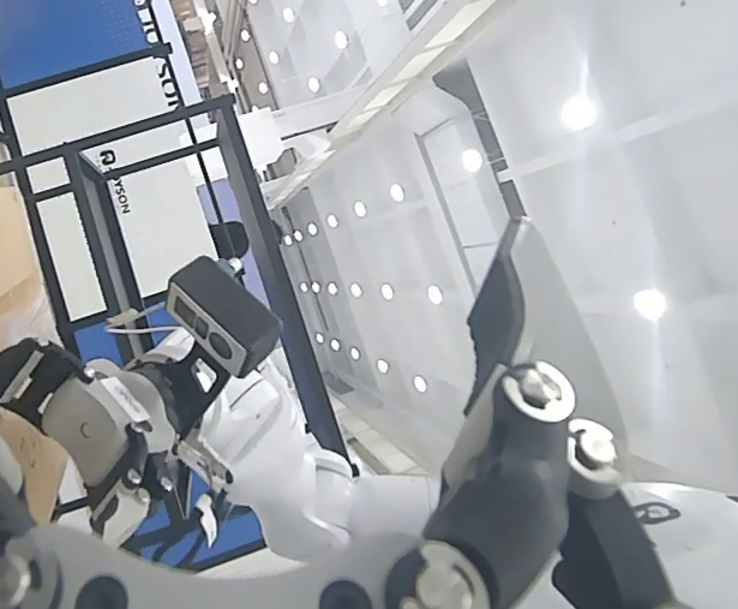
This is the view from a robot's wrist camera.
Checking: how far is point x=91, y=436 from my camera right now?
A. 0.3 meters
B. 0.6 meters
A
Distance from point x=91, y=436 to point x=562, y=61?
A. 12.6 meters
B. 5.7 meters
B
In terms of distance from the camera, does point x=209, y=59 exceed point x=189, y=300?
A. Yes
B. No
A
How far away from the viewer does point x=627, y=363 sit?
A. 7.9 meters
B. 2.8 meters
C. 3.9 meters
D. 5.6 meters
D
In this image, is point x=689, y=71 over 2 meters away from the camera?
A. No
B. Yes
B
